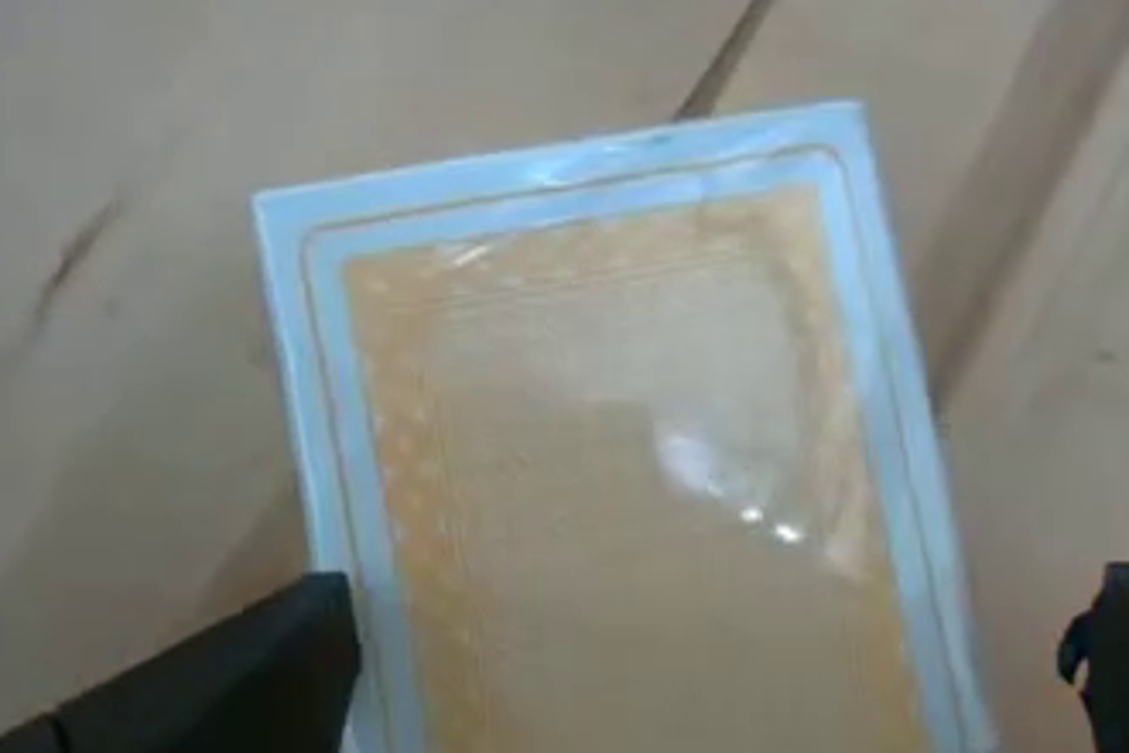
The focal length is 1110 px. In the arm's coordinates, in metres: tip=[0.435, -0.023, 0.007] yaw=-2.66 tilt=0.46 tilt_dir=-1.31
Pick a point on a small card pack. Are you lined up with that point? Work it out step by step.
Small card pack: pixel (644, 535)
Spot straight below the gripper: (705, 612)
Gap right in the picture ≈ -0.006 m
Gap up in the picture ≈ 0.008 m
Picture right, in the arm's axes = (cos(yaw), sin(yaw)) = (cos(-2.66), sin(-2.66)) = (-0.886, -0.463)
Picture up, in the arm's axes = (-sin(yaw), cos(yaw)) = (0.463, -0.886)
Move = gap right × picture right + gap up × picture up = -0.006 × (-0.886, -0.463) + 0.008 × (0.463, -0.886) = (0.009, -0.004) m
Goal = tip + move = (0.435, -0.023) + (0.009, -0.004) = (0.444, -0.027) m
Distance to move = √(0.009² + (-0.004)²) = 0.010 m
Lined up (within 0.02 m)? 0.010 < 0.02, so yes
